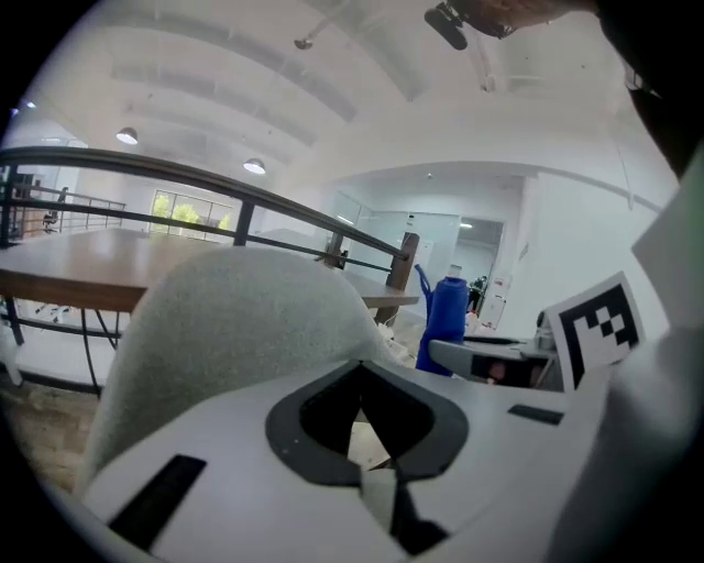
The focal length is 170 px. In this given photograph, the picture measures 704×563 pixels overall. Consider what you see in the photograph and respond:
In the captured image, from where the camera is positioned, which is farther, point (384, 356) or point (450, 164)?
point (450, 164)

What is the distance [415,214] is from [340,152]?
88.23 inches

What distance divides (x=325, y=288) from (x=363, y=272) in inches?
162.96

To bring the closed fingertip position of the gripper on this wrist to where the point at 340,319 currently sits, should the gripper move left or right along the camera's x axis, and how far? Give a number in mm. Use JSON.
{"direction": "left", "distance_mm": 29}

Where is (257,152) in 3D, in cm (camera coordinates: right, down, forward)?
(-296.2, -390.7, 392.1)

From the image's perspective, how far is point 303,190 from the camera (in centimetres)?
380.4

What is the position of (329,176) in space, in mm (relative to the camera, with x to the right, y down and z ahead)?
(-511, -2075, 3005)

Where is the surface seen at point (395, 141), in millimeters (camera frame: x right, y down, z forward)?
(594, -2041, 1996)

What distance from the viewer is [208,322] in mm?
119

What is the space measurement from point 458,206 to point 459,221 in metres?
0.35

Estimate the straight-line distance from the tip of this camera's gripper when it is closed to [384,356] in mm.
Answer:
173

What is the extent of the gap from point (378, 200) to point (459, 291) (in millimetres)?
4965

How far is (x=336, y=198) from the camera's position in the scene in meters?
3.88

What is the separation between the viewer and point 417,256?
12.192 ft

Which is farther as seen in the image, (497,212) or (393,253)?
(497,212)

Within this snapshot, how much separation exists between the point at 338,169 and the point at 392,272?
2.42 m

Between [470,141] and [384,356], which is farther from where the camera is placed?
[470,141]

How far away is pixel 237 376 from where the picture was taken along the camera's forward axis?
0.14 m

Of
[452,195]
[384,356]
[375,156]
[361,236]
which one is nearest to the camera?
[384,356]

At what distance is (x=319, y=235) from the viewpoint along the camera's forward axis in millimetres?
3599

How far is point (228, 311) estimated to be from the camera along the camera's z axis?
0.14 m

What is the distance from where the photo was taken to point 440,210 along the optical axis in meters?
3.38

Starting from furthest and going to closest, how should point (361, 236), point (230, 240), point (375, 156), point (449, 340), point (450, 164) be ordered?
1. point (375, 156)
2. point (450, 164)
3. point (361, 236)
4. point (230, 240)
5. point (449, 340)

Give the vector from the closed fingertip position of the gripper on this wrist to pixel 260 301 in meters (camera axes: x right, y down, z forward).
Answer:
(-0.108, -0.030, 0.052)

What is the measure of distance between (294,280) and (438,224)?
3990 mm

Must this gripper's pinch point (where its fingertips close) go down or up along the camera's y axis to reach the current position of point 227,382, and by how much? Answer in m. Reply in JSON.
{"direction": "down", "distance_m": 0.050}

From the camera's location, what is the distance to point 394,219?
4212mm
